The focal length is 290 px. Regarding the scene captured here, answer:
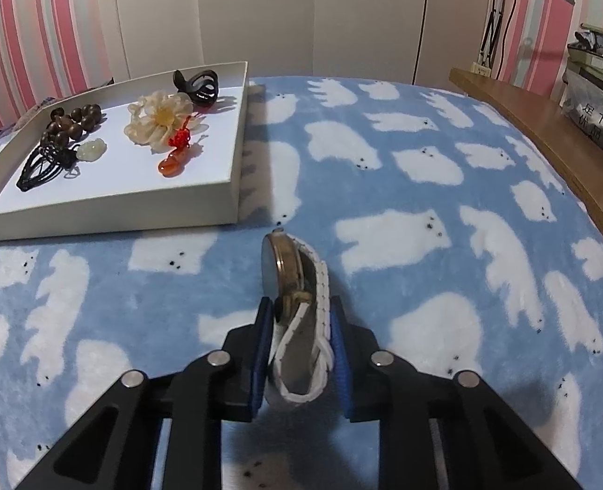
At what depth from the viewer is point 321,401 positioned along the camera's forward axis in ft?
0.37

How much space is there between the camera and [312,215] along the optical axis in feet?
0.60

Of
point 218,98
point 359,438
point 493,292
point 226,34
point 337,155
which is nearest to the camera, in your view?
point 359,438

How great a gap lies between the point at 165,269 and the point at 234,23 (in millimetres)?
988

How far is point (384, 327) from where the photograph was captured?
0.14m

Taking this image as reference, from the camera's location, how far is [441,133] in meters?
0.26

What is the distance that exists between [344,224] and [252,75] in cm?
98.5

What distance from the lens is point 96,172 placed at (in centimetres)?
20.9

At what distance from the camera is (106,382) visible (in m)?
0.11

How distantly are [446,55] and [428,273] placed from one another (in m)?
1.15

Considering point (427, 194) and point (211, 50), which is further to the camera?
point (211, 50)

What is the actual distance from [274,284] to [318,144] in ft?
0.51

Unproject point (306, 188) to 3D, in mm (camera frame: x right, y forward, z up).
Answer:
(3, 198, 39)

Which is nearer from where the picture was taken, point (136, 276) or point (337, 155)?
point (136, 276)

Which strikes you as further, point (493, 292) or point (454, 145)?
point (454, 145)

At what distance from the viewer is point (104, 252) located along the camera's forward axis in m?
0.16

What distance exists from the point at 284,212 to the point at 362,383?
0.13 m

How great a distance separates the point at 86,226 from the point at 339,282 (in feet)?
0.56

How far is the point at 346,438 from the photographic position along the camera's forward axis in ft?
0.34

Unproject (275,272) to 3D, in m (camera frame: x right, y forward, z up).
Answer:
(-0.010, 0.112, -0.011)

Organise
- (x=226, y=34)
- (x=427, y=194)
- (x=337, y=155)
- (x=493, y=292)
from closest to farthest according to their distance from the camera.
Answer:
1. (x=493, y=292)
2. (x=427, y=194)
3. (x=337, y=155)
4. (x=226, y=34)

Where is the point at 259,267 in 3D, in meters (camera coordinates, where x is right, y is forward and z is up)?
(-0.023, 0.158, -0.012)

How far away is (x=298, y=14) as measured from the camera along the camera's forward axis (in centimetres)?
75.1
